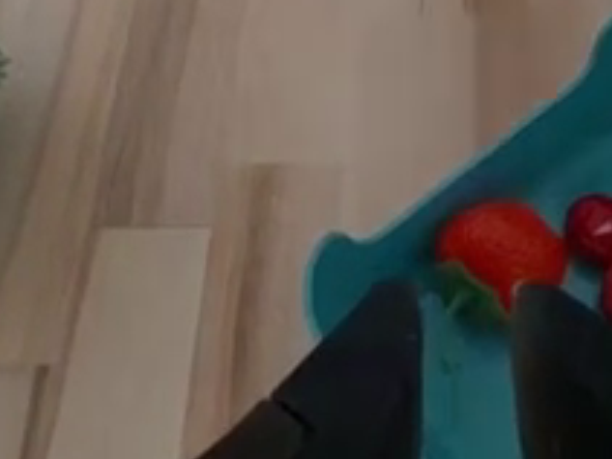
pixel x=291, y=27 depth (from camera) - 368 millimeters
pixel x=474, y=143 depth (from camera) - 334 millimeters
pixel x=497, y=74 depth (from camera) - 345 millimeters
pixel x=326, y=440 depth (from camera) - 69 millimeters
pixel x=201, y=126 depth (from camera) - 354 millimeters
